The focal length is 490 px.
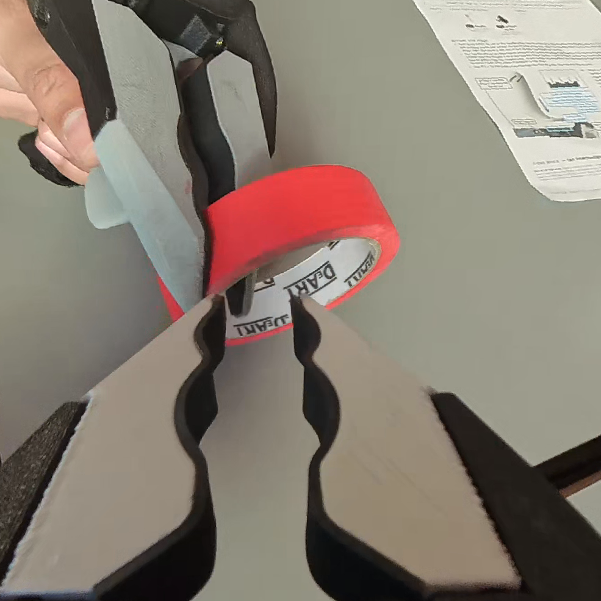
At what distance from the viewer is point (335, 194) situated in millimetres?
162

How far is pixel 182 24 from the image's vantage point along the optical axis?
0.19m

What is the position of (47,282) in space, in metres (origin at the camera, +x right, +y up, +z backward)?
(-0.138, 0.008, -0.258)

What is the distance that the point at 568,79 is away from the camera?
489mm

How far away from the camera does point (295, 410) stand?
253mm

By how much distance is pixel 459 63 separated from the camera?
0.46m

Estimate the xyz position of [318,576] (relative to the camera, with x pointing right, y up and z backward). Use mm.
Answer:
(3, -44, -73)

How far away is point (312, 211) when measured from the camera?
15.8cm

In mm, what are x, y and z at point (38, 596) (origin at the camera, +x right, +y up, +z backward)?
(-33, -38, -56)

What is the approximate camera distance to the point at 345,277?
0.772ft

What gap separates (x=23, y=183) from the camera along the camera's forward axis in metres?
0.29

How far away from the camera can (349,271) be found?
232 mm
